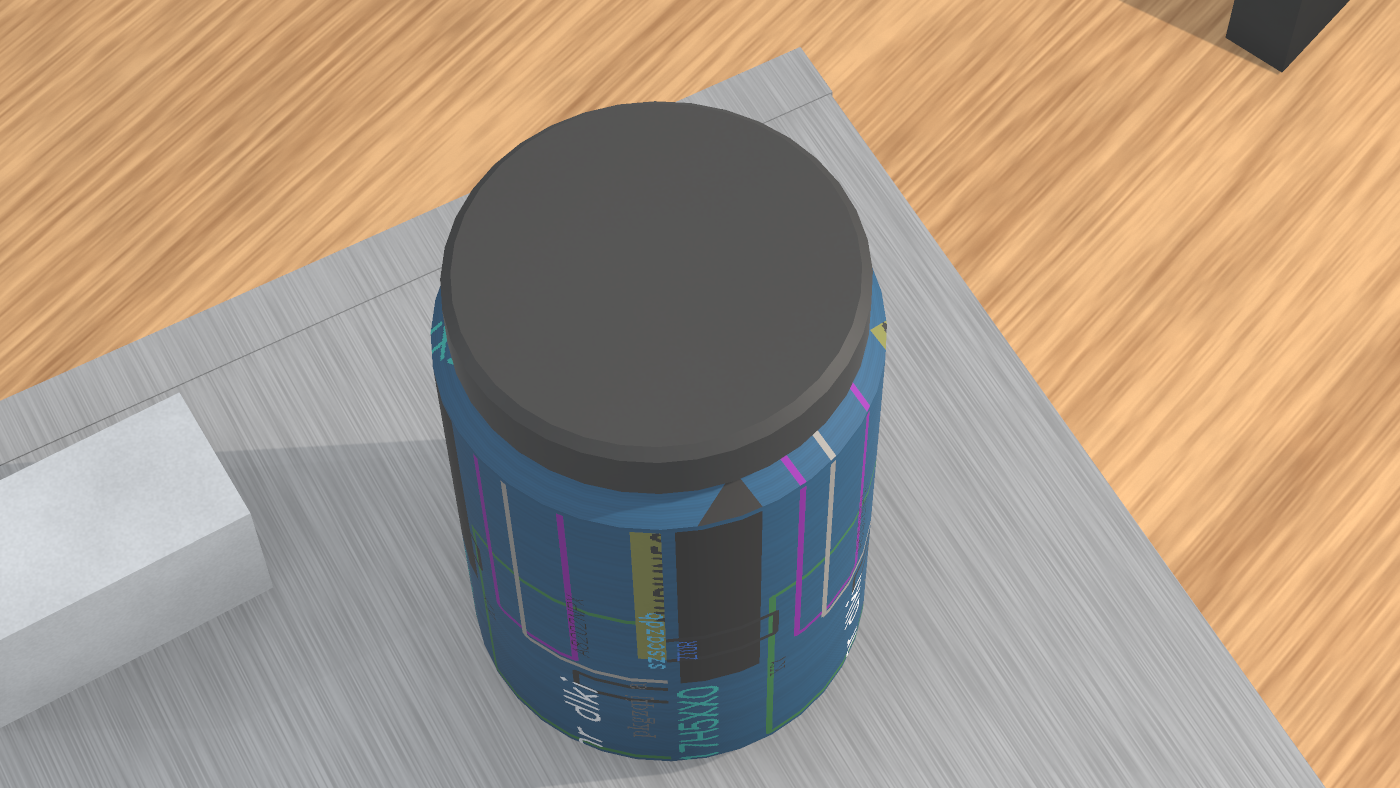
Looking through the camera, point (874, 507) is about 0.619 m away.
Between the jar located at (662, 424) and point (526, 721), the one that lies farther from the camera is point (526, 721).
Seen from the camera, point (1176, 87) lies at a depth of 1.940 m.
The distance between the camera and point (1227, 90) comes out to 1.938 m.
The z-distance from the camera to point (826, 414) is 0.495 m.
The Euclidean distance from the jar located at (662, 424) to point (1176, 87) measures 1.512 m.
